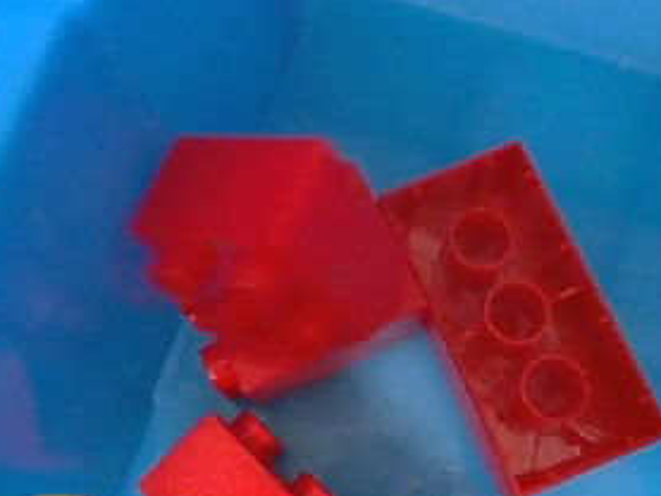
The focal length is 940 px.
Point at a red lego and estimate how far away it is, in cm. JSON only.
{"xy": [530, 337], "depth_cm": 17.6}
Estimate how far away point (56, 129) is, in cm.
11.6
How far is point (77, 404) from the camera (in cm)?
15.4
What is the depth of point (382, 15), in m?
0.223
